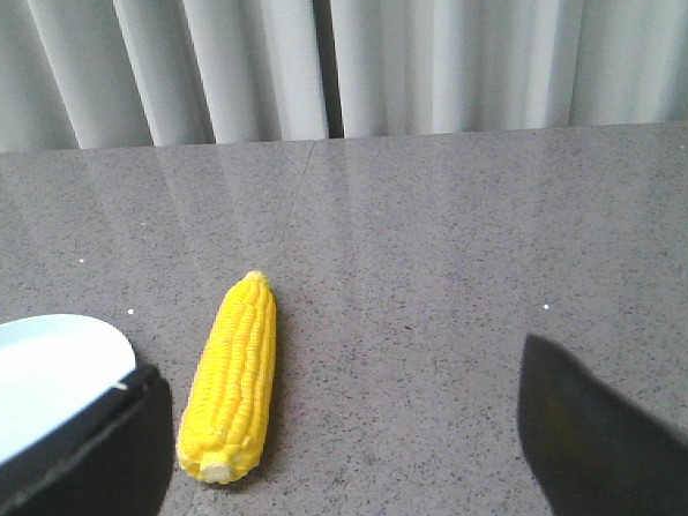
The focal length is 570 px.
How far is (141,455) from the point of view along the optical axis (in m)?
0.100

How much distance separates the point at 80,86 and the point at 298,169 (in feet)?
1.049

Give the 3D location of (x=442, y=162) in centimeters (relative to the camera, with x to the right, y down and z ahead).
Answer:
(11.4, -11.0, 65.4)

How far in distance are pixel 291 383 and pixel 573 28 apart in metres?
0.517

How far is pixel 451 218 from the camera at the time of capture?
1.823ft

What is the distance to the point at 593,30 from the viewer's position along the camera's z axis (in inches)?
25.73

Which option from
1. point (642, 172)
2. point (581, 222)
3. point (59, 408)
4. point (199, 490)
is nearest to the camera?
point (199, 490)

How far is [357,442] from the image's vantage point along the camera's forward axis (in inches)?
13.97

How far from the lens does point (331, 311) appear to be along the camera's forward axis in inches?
18.04

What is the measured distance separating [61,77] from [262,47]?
26.3 cm

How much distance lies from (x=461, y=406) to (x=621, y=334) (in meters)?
0.135

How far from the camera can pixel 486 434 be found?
35.2 centimetres

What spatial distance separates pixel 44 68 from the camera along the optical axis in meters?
0.744

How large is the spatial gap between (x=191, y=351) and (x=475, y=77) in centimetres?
48.1

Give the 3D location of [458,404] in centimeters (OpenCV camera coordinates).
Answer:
(7.4, 9.5, 37.2)

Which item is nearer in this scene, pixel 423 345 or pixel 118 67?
pixel 423 345

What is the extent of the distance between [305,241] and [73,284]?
0.707ft

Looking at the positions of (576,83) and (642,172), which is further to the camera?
(576,83)

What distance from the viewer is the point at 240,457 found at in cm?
32.0

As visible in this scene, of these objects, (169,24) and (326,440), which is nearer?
(326,440)

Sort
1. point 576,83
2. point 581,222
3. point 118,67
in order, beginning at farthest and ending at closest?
point 118,67
point 576,83
point 581,222

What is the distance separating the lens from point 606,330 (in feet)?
1.357

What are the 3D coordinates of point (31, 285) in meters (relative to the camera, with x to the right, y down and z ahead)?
(-0.288, 0.025, 0.526)
